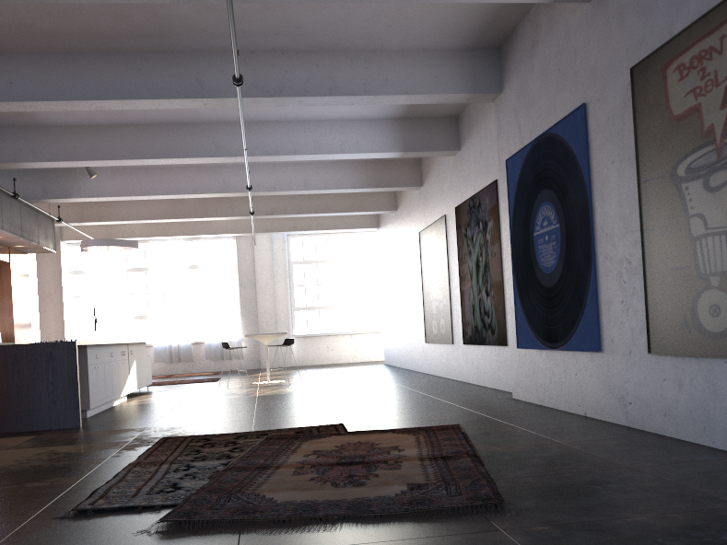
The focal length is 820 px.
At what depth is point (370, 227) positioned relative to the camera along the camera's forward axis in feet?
68.0

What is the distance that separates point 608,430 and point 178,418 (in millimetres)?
5155

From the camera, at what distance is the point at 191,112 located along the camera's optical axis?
1124 centimetres

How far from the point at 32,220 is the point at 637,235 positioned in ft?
36.7

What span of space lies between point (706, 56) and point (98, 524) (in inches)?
174

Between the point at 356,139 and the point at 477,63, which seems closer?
the point at 477,63

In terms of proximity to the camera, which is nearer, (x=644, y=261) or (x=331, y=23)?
(x=644, y=261)

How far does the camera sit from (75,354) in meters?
9.07

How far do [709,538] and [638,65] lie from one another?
153 inches

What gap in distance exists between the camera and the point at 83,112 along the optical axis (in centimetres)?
1097

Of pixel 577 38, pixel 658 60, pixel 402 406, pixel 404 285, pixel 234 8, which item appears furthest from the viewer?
pixel 404 285

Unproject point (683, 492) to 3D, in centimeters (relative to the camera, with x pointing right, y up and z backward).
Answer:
(156, -107, -388)

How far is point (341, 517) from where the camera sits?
12.2ft

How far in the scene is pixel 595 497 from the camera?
3882 mm

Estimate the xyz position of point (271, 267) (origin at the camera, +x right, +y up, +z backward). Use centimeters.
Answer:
(-258, 13, -2296)

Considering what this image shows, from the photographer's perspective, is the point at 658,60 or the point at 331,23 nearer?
the point at 658,60

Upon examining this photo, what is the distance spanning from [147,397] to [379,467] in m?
9.34

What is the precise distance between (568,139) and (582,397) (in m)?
2.32

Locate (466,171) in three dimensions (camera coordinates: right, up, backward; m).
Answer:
(1.49, 1.45, -11.87)

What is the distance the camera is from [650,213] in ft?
19.1

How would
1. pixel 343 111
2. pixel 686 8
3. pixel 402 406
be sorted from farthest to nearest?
pixel 343 111
pixel 402 406
pixel 686 8

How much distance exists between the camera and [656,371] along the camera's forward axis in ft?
19.2

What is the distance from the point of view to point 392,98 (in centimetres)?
930
